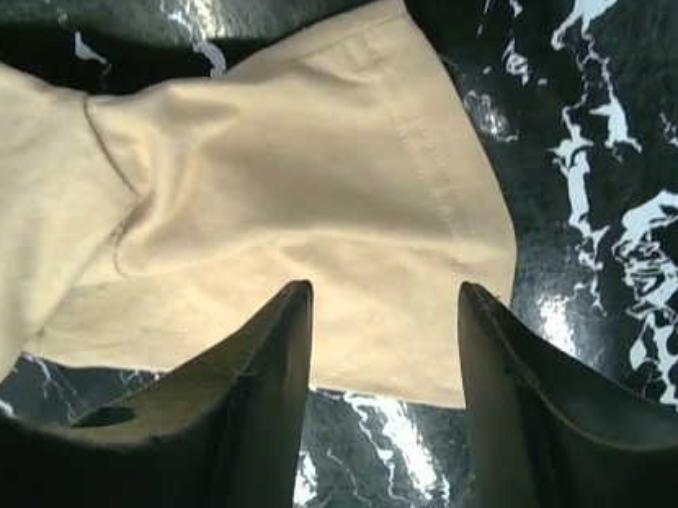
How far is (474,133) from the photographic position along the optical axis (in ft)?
0.661

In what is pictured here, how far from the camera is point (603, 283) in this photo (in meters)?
0.233

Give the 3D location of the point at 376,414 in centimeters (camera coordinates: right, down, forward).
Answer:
(1.7, 7.2, 29.2)

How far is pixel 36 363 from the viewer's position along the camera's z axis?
0.298 m

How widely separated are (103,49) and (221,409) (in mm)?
160

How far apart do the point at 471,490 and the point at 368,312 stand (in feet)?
0.414

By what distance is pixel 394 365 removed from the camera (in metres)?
0.269

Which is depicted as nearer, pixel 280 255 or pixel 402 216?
pixel 402 216

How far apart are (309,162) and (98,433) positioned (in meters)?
0.151

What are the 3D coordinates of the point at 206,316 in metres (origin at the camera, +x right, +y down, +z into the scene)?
(-0.053, 0.025, 0.264)

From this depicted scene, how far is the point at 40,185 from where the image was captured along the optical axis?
0.661 ft

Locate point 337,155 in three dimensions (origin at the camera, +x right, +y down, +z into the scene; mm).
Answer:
(0, -32, 210)

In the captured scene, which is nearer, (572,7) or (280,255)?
(572,7)

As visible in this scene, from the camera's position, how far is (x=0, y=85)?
0.192 meters

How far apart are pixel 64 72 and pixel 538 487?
196 millimetres

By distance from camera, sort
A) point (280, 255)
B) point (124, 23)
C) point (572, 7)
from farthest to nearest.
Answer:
point (280, 255)
point (124, 23)
point (572, 7)

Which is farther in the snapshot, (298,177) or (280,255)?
(280,255)

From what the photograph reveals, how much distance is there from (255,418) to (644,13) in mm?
159

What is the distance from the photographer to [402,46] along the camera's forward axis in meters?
0.188

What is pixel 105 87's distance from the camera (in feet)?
0.694

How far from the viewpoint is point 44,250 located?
215 millimetres

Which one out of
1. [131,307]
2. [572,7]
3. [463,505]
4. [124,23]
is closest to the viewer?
[572,7]
